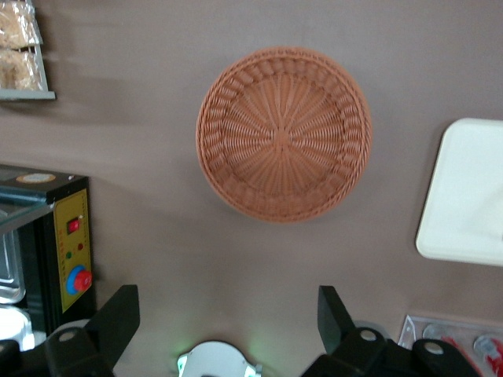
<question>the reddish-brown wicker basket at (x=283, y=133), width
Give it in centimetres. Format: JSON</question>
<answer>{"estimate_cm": 29}</answer>
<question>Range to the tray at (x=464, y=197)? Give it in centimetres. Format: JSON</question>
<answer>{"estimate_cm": 56}</answer>
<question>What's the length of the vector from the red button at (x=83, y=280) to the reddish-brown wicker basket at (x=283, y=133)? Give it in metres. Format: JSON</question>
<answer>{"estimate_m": 0.50}</answer>
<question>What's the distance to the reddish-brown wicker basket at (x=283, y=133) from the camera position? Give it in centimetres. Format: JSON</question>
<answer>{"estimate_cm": 55}</answer>
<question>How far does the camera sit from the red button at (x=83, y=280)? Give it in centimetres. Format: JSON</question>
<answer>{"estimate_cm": 62}</answer>
